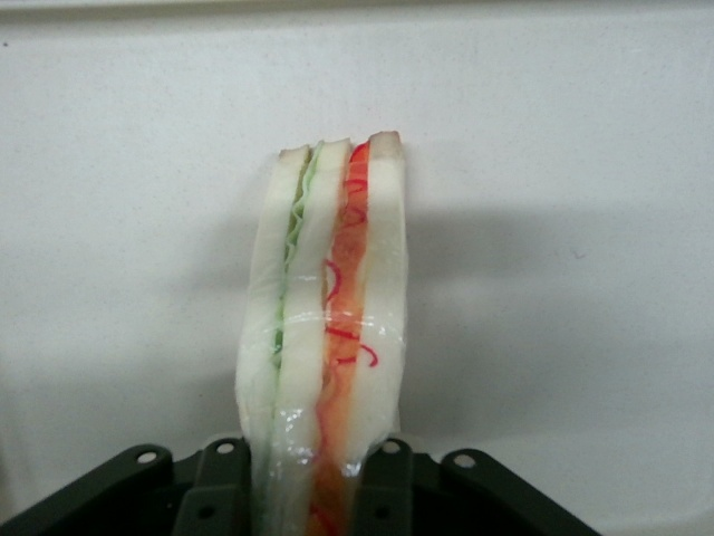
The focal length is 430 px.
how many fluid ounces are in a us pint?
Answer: 16 fluid ounces
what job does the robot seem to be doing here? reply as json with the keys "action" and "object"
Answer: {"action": "picking up or placing", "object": "wrapped sandwich"}
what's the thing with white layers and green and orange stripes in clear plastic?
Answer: a wrapped sandwich
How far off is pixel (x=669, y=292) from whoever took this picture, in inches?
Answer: 7.8 inches
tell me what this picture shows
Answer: a sandwich in clear plastic wrap sits between two black gripper fingers, over a plain whitish surface.
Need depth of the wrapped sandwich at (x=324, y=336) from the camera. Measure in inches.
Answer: 4.4 inches
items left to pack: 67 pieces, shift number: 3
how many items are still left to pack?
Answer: there are 67 pieces left to pack.
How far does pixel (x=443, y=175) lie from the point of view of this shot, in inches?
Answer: 7.1 inches
